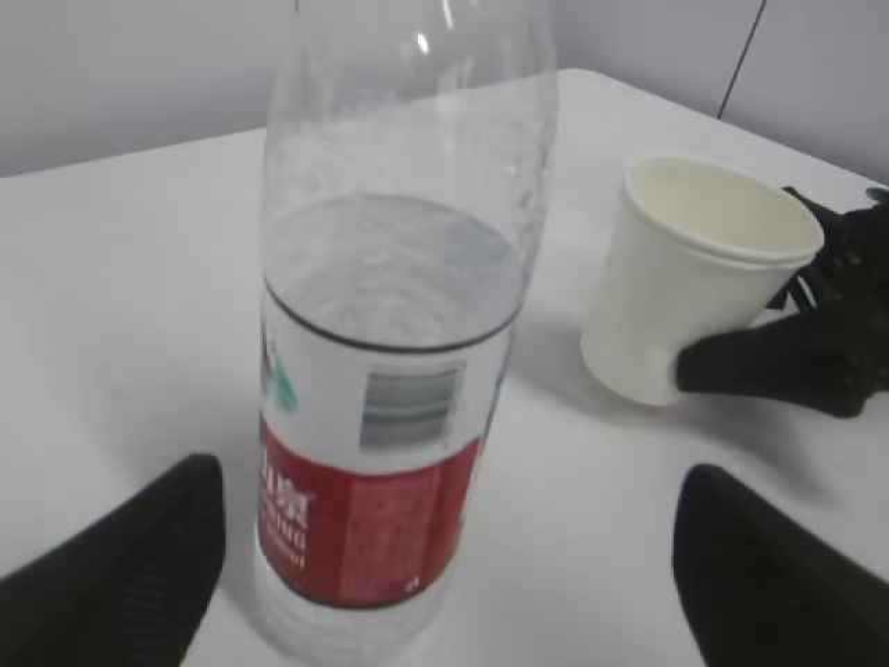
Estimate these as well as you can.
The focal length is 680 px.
Q: Report the 3D vector pointing from the gripper's fingertips to the bottle. Axes: x right, y up, z backward. Units: cm.
A: -1.5, 3.7, -2.4
Q: Using a camera-centered coordinate system with x right, y up, z backward, where is the cup, in cm?
A: 10.3, 2.8, -27.0
